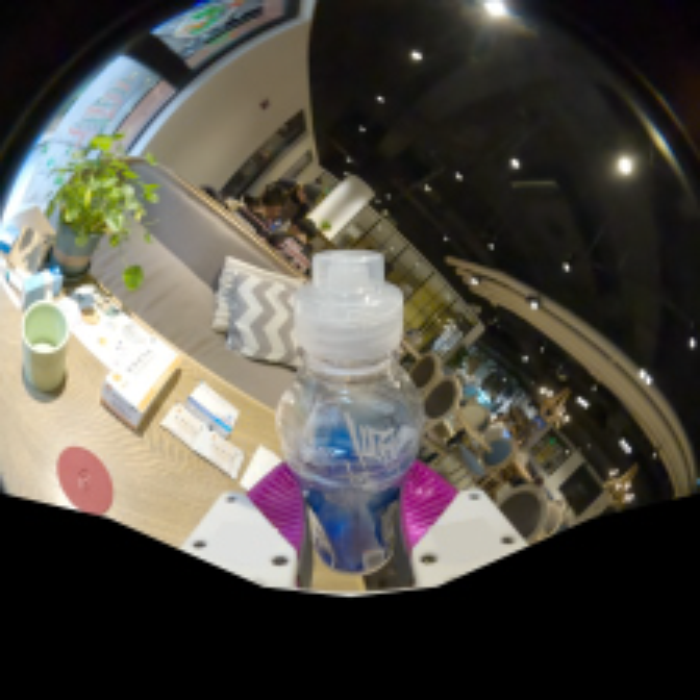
Q1. How far is the point at 489,170 from where the picture was taken in centimeters?
A1. about 231 cm

Q2. What's the range from the camera to the point at 189,220 in centimeters?
A2. about 112 cm

Q3. I'm wondering how far the point at 207,476 is from the point at 401,264. Report lengths in centimeters.
A3. about 617 cm

Q4. How far from the camera would you say the point at 404,264 is in centimeters?
A4. about 598 cm

